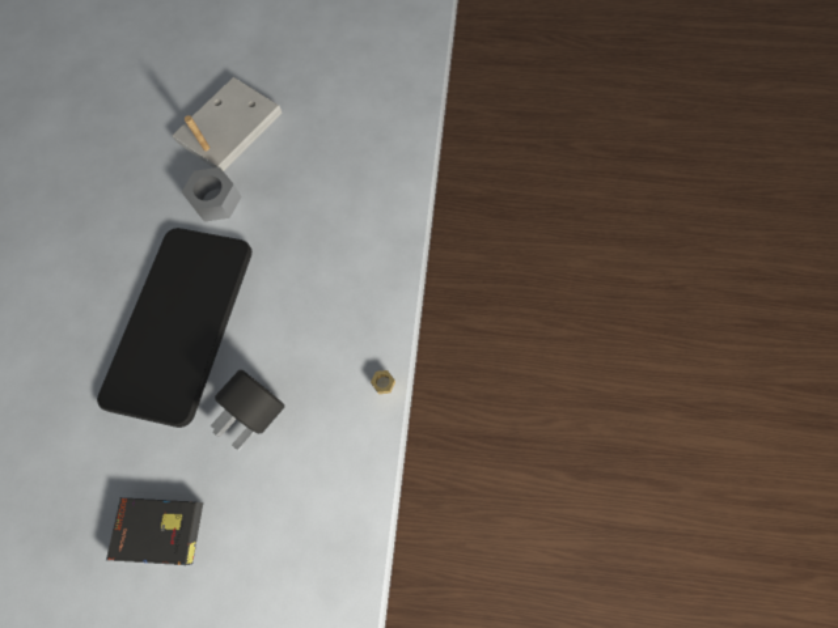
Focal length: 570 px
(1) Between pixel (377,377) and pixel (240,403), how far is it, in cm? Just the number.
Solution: 10
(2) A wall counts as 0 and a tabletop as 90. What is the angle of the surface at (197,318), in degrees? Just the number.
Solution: 90
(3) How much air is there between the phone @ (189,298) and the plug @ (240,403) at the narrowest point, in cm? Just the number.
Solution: 2
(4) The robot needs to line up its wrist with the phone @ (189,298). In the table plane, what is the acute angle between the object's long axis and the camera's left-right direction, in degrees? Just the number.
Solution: 77
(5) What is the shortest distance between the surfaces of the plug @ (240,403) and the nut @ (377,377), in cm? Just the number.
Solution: 6
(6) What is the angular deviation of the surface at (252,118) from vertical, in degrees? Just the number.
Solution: 90
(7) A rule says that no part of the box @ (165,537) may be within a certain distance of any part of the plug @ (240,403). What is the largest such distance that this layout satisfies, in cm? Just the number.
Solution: 4
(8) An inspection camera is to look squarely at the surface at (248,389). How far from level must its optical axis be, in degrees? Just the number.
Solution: 89
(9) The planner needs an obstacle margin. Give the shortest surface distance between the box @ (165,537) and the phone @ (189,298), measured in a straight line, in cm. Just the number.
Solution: 5
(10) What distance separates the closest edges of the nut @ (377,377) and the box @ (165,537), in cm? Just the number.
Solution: 15
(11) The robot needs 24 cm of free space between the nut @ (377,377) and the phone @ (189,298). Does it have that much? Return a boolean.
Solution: false
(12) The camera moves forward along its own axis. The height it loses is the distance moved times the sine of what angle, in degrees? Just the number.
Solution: 70
